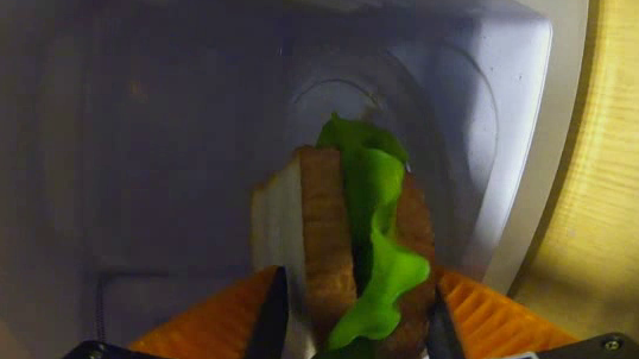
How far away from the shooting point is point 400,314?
113mm

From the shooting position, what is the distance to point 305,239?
0.381ft

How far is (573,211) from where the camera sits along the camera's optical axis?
15.3 centimetres

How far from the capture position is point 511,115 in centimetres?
13.1

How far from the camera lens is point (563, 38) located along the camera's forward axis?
0.349 ft

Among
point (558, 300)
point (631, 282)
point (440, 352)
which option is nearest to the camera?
point (440, 352)

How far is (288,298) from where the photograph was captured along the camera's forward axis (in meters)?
0.133

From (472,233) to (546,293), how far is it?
68 mm

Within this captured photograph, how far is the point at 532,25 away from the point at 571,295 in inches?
5.78

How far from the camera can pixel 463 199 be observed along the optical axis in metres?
0.157

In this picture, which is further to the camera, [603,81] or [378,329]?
[603,81]

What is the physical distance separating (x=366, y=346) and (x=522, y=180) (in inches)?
3.49

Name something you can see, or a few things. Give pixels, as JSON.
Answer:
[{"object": "sandwich", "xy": [358, 247]}]

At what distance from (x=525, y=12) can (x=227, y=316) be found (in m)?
0.144

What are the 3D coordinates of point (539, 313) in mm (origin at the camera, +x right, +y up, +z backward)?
(114, -88, -169)

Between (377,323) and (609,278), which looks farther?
(609,278)

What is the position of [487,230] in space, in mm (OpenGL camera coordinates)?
(69, -26, -148)

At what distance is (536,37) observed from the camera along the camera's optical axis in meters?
0.108
